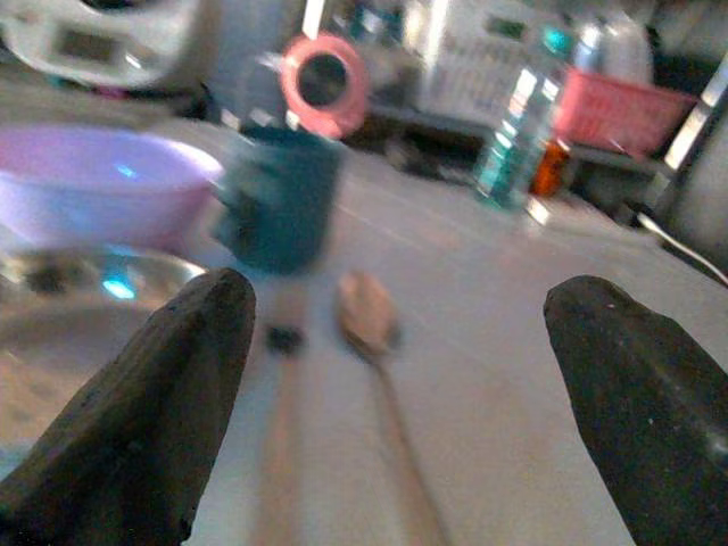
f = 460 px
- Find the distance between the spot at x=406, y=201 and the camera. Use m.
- approximately 0.523 m
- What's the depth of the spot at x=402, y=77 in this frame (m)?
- approximately 0.721 m
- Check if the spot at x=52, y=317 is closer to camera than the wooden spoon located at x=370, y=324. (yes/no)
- yes
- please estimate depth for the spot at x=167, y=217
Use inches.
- approximately 10.0 in
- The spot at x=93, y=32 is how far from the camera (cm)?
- approximately 69.0 cm
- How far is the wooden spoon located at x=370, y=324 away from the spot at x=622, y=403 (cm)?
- approximately 18.8 cm
